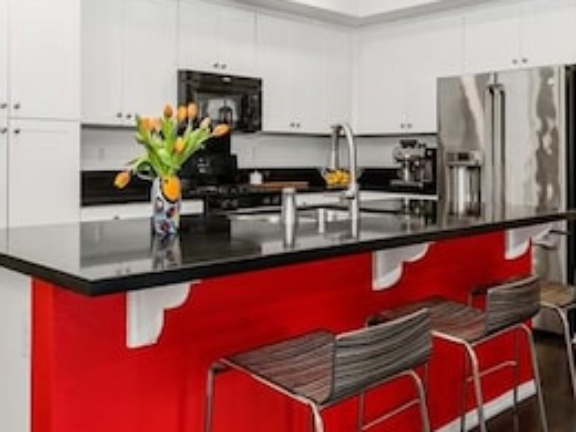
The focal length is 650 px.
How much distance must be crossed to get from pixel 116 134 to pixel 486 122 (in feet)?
8.82

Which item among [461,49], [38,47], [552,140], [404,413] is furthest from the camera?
[461,49]

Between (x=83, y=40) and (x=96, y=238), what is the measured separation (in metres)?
2.54

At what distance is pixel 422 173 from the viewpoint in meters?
5.40

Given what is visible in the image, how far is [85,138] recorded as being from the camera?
4.55m

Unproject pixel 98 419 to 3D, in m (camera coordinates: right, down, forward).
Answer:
(-0.49, 0.51, 1.69)

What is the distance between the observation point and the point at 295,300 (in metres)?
2.22

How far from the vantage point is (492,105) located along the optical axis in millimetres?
4697

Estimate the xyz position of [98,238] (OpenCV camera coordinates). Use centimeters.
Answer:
(-60, 6, 202)

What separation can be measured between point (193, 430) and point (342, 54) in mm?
4533

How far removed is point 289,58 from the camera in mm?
5416

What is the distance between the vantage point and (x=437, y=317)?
7.93ft

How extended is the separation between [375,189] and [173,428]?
14.6 feet

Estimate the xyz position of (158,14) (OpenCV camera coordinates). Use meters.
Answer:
(-0.93, -1.45, 4.47)

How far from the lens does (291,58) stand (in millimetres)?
5433

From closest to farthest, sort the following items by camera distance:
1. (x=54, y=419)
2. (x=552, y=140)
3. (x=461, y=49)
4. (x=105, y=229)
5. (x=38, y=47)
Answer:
1. (x=54, y=419)
2. (x=105, y=229)
3. (x=38, y=47)
4. (x=552, y=140)
5. (x=461, y=49)

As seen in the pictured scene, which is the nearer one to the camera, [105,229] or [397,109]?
[105,229]

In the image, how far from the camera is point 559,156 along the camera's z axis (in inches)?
172

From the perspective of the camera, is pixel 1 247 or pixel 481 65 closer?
pixel 1 247

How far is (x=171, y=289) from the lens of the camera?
1.74 meters

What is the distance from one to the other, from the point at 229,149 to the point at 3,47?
7.13 feet

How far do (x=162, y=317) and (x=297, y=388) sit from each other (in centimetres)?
41
